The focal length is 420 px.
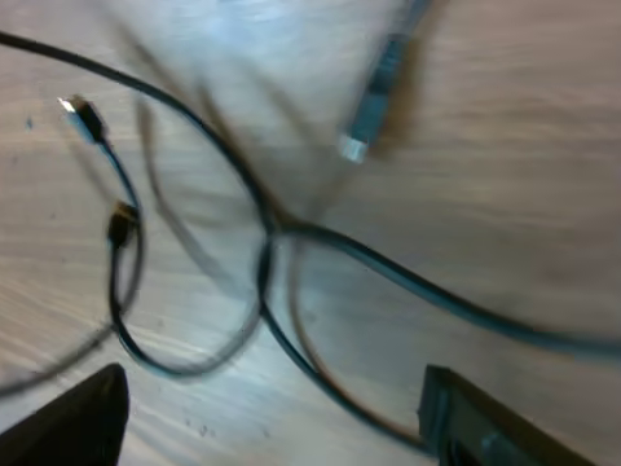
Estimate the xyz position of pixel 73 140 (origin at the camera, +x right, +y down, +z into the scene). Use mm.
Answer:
(-170, -66, 287)

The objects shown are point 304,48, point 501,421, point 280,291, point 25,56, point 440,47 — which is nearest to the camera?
point 501,421

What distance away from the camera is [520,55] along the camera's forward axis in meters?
0.16

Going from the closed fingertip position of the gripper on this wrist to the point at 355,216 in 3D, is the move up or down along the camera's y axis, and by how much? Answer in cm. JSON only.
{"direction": "up", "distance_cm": 4.3}

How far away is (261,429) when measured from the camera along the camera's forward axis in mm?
276

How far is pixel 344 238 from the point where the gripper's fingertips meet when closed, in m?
0.12

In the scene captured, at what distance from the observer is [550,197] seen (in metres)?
0.17

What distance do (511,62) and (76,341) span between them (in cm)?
37.8

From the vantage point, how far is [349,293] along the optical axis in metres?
0.22

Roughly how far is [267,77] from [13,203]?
281 millimetres

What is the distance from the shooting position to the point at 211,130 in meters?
0.23

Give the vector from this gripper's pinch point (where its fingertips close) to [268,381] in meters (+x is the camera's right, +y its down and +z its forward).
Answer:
(-0.020, 0.058, 0.167)

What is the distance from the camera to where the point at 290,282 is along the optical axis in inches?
9.21

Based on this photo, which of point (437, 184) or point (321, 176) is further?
point (321, 176)

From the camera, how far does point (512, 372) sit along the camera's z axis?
0.19 meters

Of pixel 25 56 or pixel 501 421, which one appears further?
pixel 25 56

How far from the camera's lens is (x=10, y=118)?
31.6cm

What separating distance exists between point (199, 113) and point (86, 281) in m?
0.18

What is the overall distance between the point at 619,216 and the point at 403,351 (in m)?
0.11

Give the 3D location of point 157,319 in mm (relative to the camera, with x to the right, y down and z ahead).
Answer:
(-111, 62, 296)

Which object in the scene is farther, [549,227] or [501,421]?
[549,227]

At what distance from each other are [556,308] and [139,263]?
0.25 metres

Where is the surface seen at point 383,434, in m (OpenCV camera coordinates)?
(0.040, 0.110, 0.232)

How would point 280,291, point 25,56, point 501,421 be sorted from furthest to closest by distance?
1. point 25,56
2. point 280,291
3. point 501,421

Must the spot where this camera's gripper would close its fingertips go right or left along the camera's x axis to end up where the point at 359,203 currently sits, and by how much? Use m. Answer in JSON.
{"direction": "right", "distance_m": 0.030}

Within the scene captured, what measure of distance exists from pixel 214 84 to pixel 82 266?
196 mm

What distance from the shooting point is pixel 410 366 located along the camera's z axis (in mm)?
214
